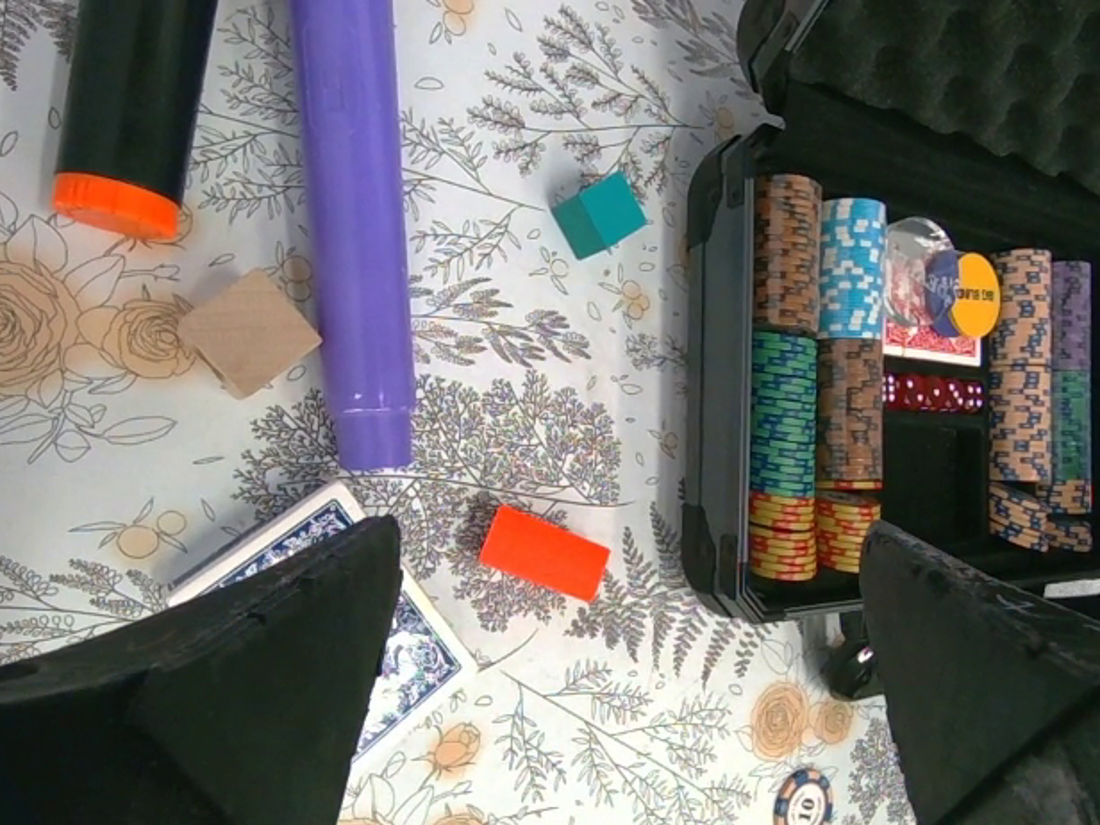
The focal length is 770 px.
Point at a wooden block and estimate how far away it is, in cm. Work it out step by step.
Location: (247, 329)
Opposite edges: (208, 364), (290, 300)
Size in pixels = √((290 − 208)² + (364 − 300)²) = 104 px
True size ≈ 3.1 cm
Depth = focal length × true size ÷ size in pixels = 770 × 3.1 ÷ 104 = 23.0 cm
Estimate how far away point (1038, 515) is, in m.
0.442
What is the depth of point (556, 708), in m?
0.327
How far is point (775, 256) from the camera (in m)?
0.340
